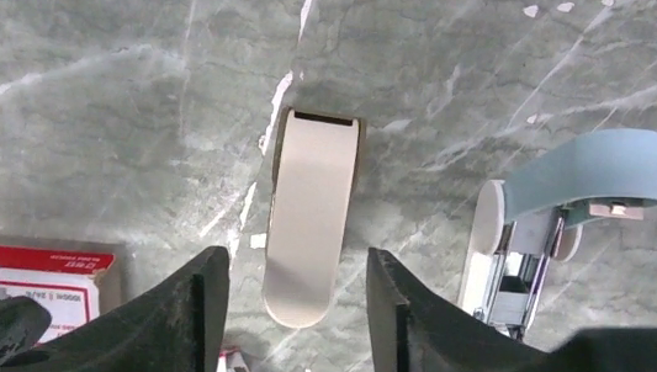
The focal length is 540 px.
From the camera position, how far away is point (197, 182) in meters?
0.19

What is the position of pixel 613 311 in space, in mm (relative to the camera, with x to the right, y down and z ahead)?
(110, 48, 207)

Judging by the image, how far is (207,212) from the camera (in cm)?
19.7

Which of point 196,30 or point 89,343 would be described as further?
point 196,30

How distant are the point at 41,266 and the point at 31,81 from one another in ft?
0.22

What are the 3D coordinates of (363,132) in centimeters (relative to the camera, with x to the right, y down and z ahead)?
(1.1, -1.8, 18.0)

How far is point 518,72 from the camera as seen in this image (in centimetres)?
17.9

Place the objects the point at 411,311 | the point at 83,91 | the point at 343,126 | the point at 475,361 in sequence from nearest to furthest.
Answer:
the point at 475,361 < the point at 411,311 < the point at 343,126 < the point at 83,91

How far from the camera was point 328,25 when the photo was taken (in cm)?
17.6

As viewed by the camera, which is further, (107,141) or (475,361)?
(107,141)

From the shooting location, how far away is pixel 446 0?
0.567 feet

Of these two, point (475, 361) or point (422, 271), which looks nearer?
point (475, 361)

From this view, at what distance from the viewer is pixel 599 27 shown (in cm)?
17.5

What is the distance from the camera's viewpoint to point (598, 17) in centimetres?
17.3

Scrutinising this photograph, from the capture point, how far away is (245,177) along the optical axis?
0.19 m

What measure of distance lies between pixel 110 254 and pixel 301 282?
0.09 metres

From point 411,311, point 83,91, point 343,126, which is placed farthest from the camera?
point 83,91

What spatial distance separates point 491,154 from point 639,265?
0.07 meters

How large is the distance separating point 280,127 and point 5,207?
11.0cm

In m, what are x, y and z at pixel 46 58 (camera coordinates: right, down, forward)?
(-0.097, -0.044, 0.181)

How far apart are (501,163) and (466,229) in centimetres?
2.7

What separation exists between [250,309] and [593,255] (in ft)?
0.43

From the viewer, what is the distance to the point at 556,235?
174 mm
